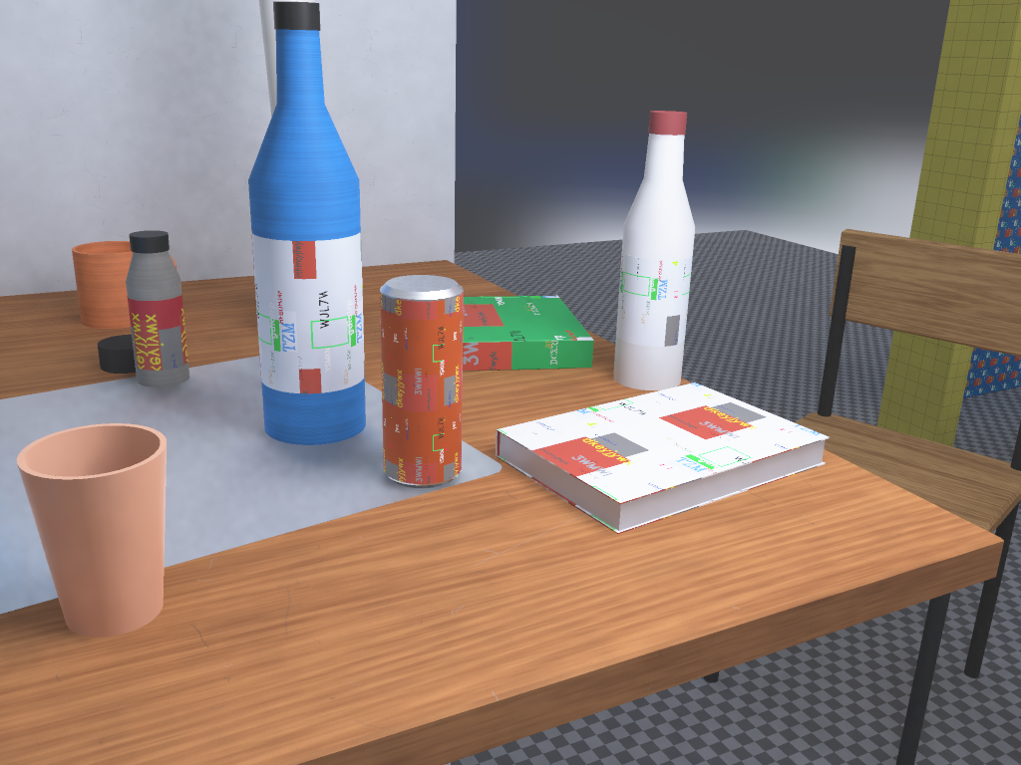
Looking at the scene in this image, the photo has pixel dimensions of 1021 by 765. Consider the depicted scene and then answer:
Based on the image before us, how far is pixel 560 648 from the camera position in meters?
0.462

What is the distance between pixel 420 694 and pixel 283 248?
1.093 ft

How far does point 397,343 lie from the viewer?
589 millimetres

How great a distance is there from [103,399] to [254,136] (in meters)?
0.475

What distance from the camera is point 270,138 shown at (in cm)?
63.0

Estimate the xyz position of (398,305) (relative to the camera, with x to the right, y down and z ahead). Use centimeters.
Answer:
(-6.9, -4.8, 58.0)

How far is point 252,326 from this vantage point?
0.965 m

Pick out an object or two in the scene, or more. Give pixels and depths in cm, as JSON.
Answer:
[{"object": "can", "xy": [422, 380], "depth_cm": 59.3}, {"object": "box", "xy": [522, 335], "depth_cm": 86.4}]

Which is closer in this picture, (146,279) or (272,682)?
(272,682)

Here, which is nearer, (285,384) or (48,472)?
(48,472)

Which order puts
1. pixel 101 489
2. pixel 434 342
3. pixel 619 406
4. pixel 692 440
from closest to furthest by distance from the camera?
pixel 101 489
pixel 434 342
pixel 692 440
pixel 619 406

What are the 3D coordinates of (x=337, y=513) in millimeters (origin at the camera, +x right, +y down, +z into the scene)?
(-108, 82, 587)

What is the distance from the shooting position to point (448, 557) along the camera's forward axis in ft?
1.776

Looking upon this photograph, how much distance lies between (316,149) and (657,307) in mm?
315

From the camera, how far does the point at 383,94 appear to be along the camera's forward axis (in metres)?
1.175

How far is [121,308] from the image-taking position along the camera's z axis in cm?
94.0

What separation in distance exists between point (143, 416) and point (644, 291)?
0.414 meters

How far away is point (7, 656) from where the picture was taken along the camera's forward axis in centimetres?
44.4
